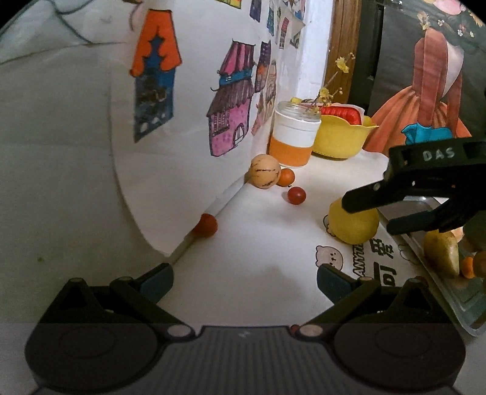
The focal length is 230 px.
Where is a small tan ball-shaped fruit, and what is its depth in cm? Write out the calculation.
Location: (265, 169)
Opposite edges: (261, 188), (269, 154)
Span in the image = √((269 − 261)² + (188 − 154)²) = 35 px
Real span ≈ 4.9 cm
Distance from the camera = focal length × real span ÷ span in the image = 230 × 4.9 ÷ 35 = 32.2 cm
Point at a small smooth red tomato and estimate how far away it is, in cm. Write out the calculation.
Location: (206, 227)
Opposite edges: (200, 237), (213, 216)
Span in the image = √((213 − 200)² + (237 − 216)²) = 25 px
Real span ≈ 2.5 cm
Distance from the camera = focal length × real span ÷ span in the image = 230 × 2.5 ÷ 25 = 23.0 cm
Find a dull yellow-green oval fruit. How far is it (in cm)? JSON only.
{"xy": [357, 228], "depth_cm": 22.1}
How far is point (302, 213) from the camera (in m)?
0.29
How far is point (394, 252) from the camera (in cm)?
24.3
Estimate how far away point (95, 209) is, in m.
0.10
